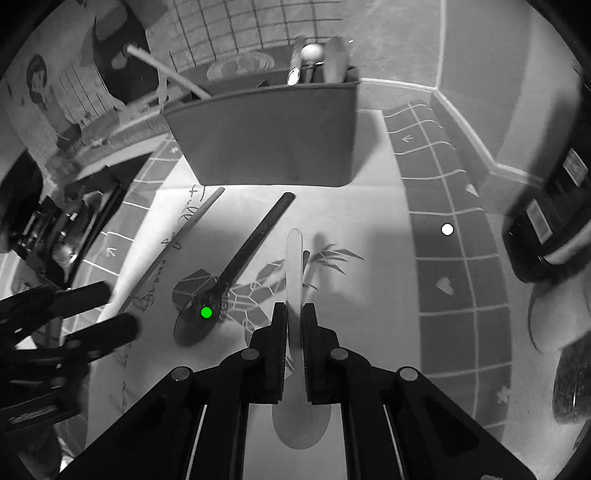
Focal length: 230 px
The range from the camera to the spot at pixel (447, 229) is 17 cm.
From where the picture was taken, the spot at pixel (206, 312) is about 17 cm away.
